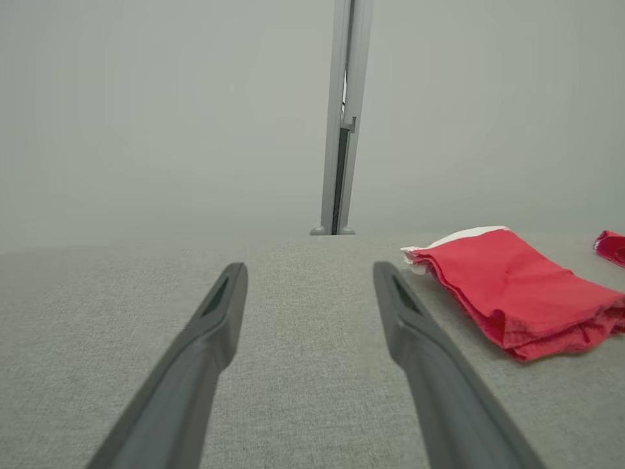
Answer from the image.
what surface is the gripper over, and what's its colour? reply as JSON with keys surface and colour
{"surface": "flat, finely textured surface", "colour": "grey"}

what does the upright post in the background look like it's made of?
metal, probably aluminium

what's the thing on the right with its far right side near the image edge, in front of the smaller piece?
It's a folded piece of red cloth with a white part showing at the back.

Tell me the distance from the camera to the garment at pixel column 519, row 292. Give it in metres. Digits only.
0.293

